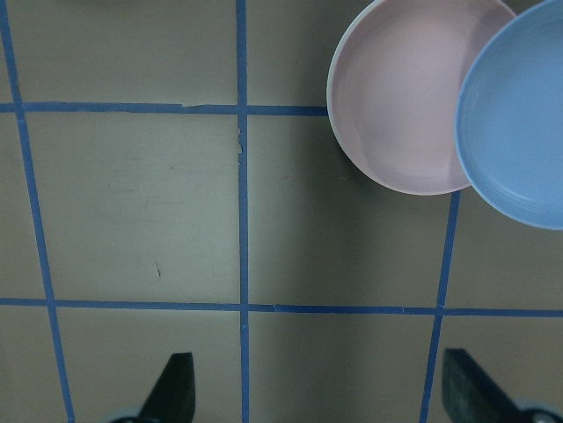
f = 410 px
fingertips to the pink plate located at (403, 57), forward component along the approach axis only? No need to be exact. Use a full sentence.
The forward offset of the pink plate located at (403, 57) from the gripper's fingertips along the approach axis is 0.28 metres.
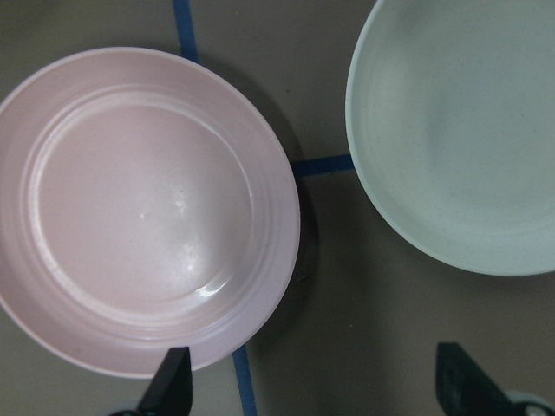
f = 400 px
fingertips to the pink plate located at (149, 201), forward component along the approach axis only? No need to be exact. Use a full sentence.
The forward offset of the pink plate located at (149, 201) from the gripper's fingertips along the approach axis is 0.10 metres.
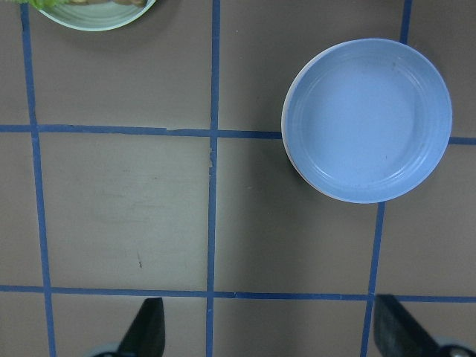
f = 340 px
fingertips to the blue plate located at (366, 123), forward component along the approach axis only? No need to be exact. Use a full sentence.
The forward offset of the blue plate located at (366, 123) from the gripper's fingertips along the approach axis is 0.31 metres.
